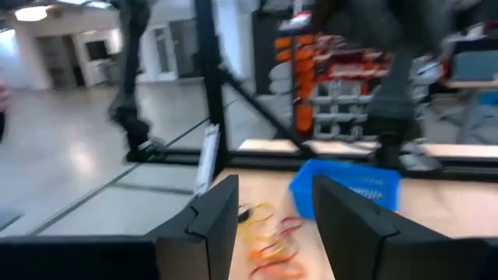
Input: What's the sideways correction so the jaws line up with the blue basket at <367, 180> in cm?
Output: right: 19.4
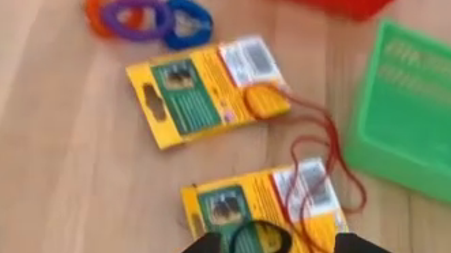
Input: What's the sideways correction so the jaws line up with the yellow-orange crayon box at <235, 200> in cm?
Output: left: 1.5
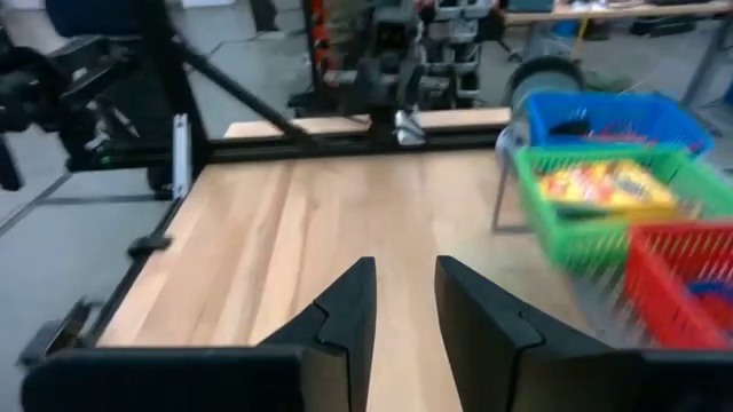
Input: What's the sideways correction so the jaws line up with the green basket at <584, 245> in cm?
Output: right: 15.5
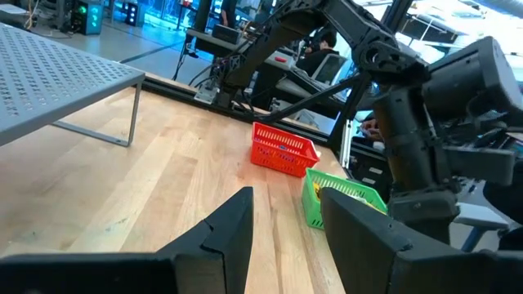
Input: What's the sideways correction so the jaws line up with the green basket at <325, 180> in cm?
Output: right: 10.8
